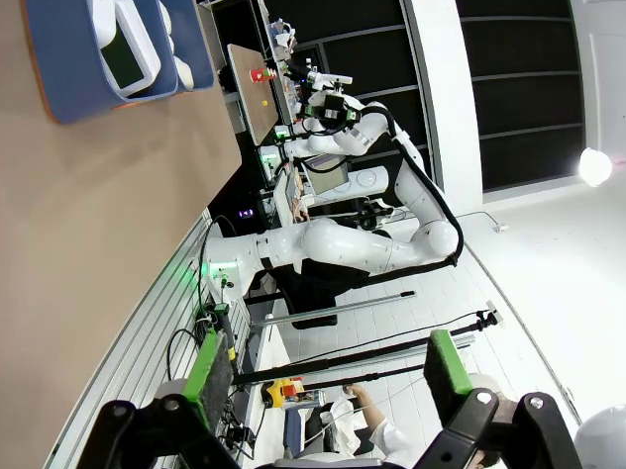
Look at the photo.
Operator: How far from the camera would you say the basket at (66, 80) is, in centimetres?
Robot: 28.5 cm
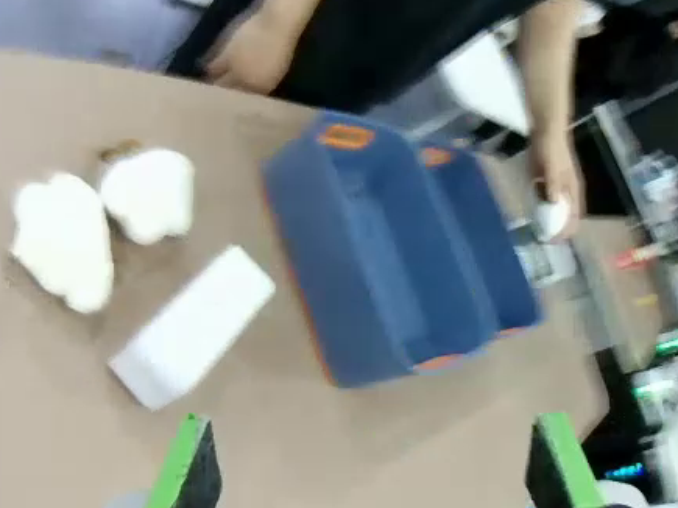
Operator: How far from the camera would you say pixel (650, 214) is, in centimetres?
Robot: 340.2 cm
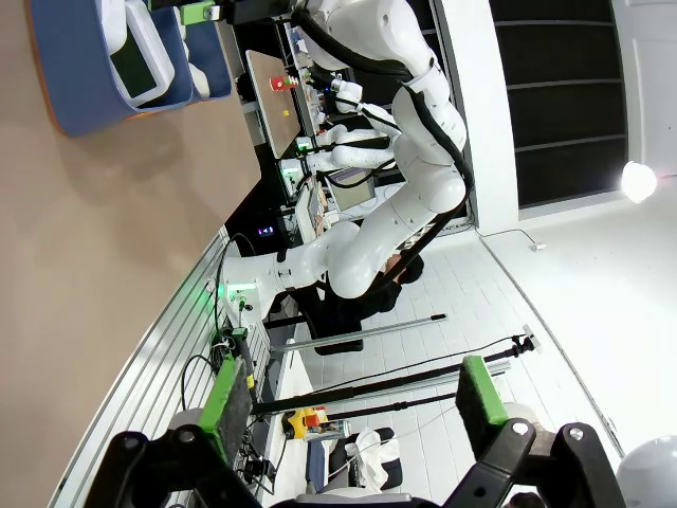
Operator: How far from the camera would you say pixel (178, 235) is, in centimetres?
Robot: 54.7 cm
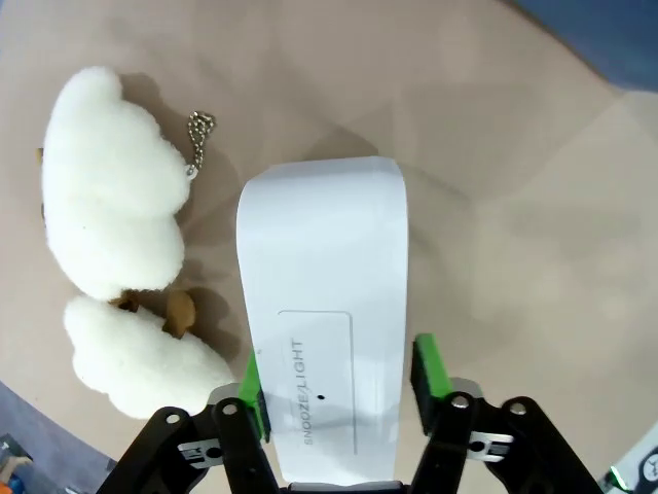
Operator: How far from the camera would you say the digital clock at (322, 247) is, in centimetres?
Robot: 9.6 cm
